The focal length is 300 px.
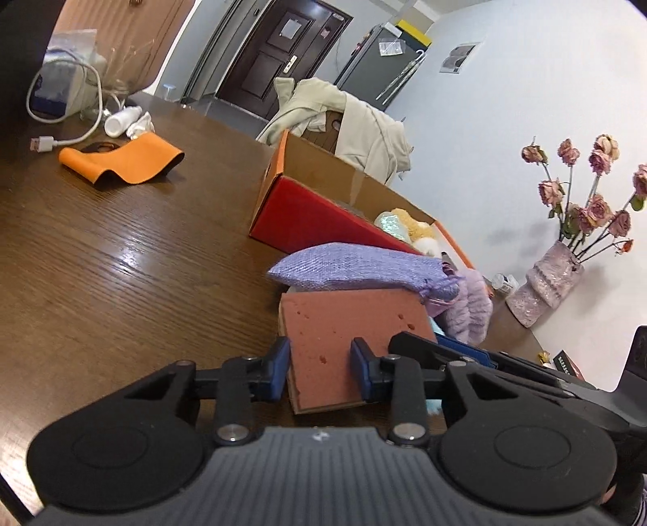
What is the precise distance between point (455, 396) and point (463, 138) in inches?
66.23

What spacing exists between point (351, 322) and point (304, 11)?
191.25 inches

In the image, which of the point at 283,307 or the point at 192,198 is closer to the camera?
the point at 283,307

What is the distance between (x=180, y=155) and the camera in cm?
27.8

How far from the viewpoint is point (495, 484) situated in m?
0.038

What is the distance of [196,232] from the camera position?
248mm

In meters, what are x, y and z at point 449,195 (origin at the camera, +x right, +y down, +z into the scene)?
(0.623, -0.366, 1.359)

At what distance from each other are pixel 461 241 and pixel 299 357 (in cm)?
118.5

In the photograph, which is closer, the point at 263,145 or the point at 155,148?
the point at 155,148

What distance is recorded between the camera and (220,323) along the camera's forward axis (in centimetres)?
19.4

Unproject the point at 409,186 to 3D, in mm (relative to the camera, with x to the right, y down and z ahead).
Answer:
(532, -509, 1740)

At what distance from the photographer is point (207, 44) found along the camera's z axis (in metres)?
2.436

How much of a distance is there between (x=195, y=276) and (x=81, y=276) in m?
0.087

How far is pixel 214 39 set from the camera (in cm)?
254.7

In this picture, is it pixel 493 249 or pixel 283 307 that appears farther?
pixel 493 249

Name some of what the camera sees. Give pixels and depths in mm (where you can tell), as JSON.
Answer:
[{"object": "white bottle", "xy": [121, 119], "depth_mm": 275}, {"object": "purple woven pouch", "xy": [356, 269], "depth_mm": 214}, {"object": "white cable", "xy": [46, 143]}, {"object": "pink sponge", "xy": [348, 328], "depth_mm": 173}, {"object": "wooden table", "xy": [121, 263], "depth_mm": 178}, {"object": "orange strap", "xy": [130, 160], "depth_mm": 251}]

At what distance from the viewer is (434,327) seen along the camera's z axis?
25.2cm

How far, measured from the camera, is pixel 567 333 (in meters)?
0.607
